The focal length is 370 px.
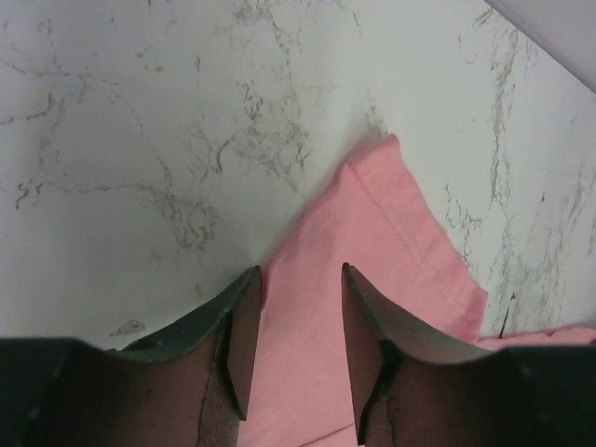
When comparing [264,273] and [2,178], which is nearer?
[2,178]

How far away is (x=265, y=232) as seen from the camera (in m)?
0.151

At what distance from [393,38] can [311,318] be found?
13.5 cm

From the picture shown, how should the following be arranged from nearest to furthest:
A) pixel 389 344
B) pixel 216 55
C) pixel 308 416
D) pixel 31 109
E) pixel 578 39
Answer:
pixel 389 344 < pixel 31 109 < pixel 216 55 < pixel 308 416 < pixel 578 39

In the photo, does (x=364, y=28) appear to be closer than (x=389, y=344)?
No

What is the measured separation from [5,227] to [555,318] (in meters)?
0.455

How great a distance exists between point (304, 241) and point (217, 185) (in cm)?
4.9

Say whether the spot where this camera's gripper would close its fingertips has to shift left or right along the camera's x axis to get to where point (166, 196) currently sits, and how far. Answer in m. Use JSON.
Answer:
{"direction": "left", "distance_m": 0.045}

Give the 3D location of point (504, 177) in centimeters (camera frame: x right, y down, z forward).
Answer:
(13.6, -3.2, 24.5)

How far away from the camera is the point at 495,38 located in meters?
0.202

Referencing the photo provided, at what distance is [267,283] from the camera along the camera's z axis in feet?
0.515

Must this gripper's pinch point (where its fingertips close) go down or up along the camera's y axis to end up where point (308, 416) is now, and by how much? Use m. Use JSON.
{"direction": "down", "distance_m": 0.085}

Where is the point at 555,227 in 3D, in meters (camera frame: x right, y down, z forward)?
(0.220, 0.002, 0.316)

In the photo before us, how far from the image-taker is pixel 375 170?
176 millimetres

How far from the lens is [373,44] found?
0.512ft

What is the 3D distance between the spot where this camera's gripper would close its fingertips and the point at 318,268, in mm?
25

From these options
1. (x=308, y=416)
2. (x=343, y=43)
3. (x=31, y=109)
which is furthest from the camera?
(x=308, y=416)

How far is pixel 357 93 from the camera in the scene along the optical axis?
6.23 inches

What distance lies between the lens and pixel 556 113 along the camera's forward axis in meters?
0.263

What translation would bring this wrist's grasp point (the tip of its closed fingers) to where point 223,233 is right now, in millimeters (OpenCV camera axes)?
(-29, -15, -9)

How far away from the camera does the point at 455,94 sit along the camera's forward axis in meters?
0.195

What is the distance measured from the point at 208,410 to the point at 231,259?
0.269 ft

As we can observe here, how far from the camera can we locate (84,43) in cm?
10.0

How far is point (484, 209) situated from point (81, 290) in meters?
0.232

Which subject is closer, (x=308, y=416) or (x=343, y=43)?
(x=343, y=43)

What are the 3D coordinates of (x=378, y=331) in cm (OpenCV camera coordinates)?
(1.6, 2.3, 7.9)
